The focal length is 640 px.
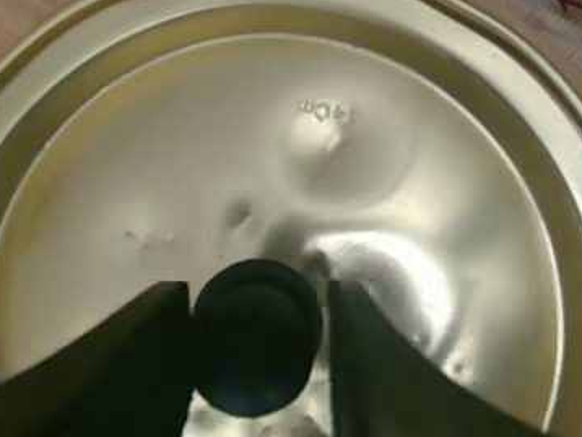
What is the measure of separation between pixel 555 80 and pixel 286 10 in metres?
0.06

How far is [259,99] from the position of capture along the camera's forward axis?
147mm

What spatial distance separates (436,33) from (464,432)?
0.10m

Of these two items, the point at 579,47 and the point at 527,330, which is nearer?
the point at 527,330

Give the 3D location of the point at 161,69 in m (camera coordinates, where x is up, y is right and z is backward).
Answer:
(0.036, -0.031, -0.150)

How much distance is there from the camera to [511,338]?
5.61 inches

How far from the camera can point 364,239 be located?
14.3 cm

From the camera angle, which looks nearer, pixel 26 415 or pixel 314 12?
pixel 26 415

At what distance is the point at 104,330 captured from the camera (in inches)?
4.05

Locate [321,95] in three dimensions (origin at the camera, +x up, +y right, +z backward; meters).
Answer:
(0.029, 0.007, -0.146)

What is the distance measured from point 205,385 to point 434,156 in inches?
2.74

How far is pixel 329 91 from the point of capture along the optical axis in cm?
14.6

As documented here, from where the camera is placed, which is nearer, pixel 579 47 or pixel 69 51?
pixel 69 51

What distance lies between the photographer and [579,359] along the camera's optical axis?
0.463ft

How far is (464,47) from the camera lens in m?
0.14

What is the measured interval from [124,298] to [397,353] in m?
0.08

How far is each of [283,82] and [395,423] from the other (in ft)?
0.31

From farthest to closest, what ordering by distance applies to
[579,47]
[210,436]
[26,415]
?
[579,47]
[210,436]
[26,415]

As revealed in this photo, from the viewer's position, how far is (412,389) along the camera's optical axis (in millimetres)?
80

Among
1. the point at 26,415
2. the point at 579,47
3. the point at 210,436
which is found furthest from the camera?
the point at 579,47

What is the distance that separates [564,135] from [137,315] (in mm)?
98

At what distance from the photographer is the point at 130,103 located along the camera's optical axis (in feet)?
0.49

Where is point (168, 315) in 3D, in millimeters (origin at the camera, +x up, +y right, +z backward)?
(-16, -21, -111)
